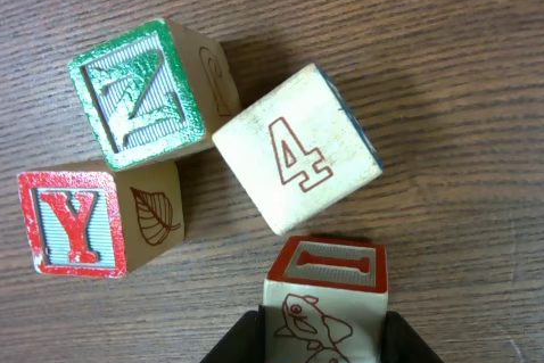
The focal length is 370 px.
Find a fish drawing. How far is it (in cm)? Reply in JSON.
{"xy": [311, 326], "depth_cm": 8.9}
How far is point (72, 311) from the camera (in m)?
0.143
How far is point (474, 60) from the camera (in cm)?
10.3
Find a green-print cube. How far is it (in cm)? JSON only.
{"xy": [151, 79], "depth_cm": 8.7}
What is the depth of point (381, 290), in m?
0.088
